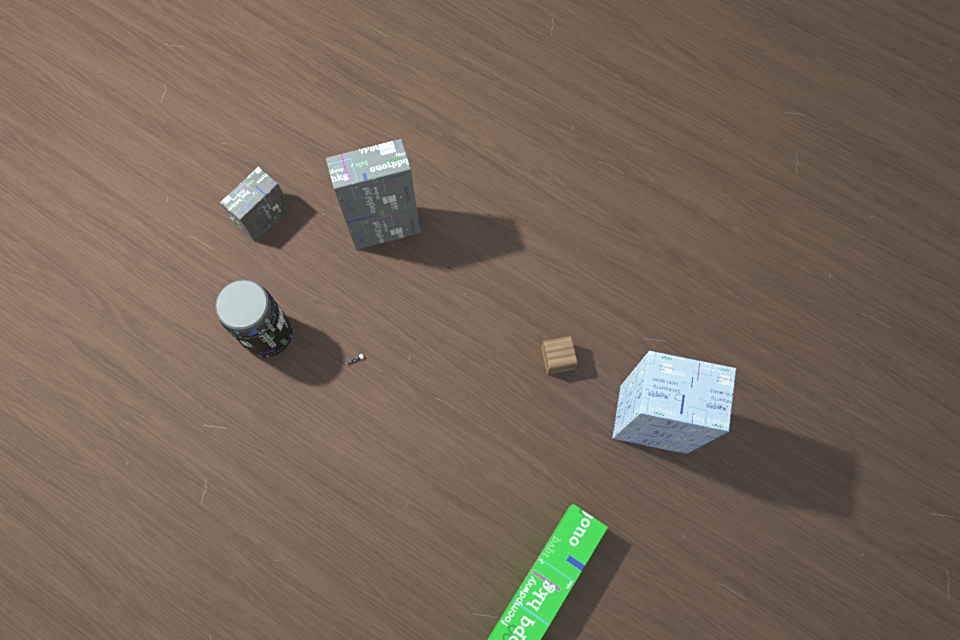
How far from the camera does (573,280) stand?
101.8cm

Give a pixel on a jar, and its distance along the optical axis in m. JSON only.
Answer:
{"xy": [254, 318], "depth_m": 0.872}

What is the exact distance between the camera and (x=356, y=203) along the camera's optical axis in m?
0.907

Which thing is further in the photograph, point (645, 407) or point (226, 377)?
point (226, 377)

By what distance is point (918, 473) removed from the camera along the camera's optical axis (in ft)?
3.113

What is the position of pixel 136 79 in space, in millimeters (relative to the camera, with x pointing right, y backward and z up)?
(-475, -1099, 333)

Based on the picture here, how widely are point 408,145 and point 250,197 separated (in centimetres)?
22.7

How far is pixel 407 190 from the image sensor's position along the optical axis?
2.997 feet

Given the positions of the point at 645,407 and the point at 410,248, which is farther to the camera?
the point at 410,248

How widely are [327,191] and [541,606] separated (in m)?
0.582

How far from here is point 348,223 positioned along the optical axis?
94.9 cm

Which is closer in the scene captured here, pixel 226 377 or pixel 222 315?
pixel 222 315

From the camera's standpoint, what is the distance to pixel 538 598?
2.845ft

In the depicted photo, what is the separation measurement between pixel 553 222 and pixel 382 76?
320 millimetres

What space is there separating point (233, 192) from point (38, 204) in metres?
0.286

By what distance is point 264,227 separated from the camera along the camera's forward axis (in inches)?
40.26

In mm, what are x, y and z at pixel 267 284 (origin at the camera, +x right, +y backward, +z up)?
(-271, -1012, 45)

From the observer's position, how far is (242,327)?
869mm
